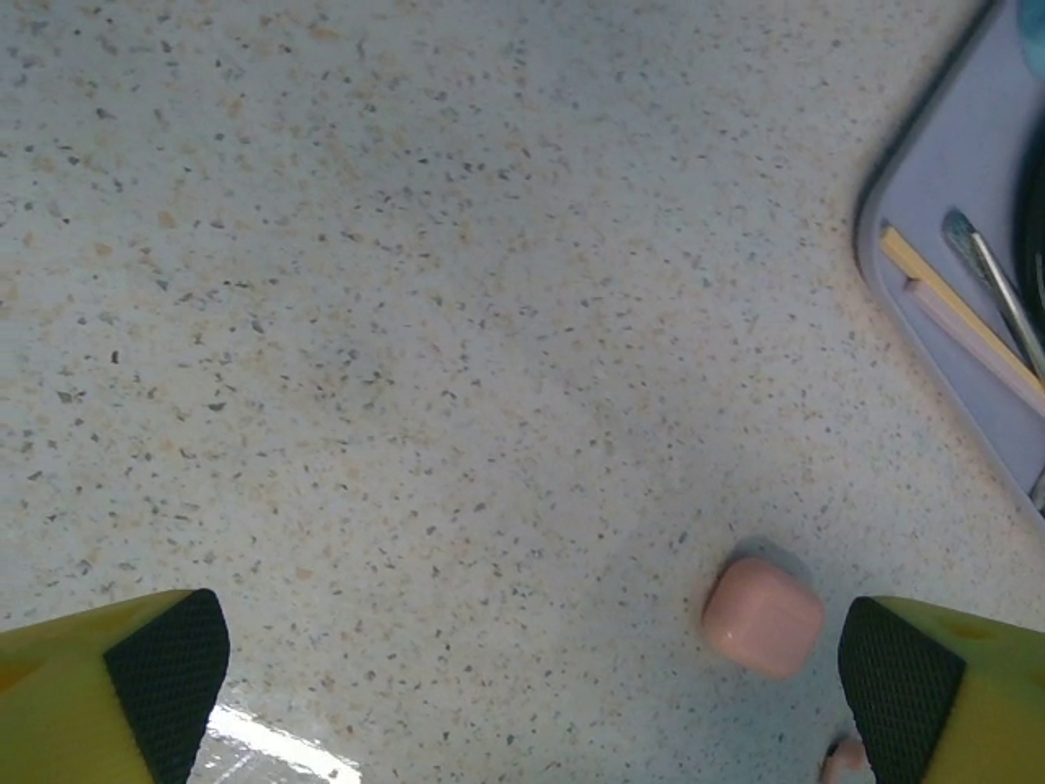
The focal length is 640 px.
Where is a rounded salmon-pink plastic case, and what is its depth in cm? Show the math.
Position in the image: (763, 614)
Edges: (735, 661), (790, 574)
Span in the image = sqrt((790 - 735)^2 + (661 - 574)^2) = 103 px
Real span: about 4.4 cm
Depth = focal length * real span / span in the image = 640 * 4.4 / 103 = 27.3 cm
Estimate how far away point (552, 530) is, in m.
0.239
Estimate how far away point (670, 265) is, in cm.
24.4
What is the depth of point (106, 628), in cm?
7.7
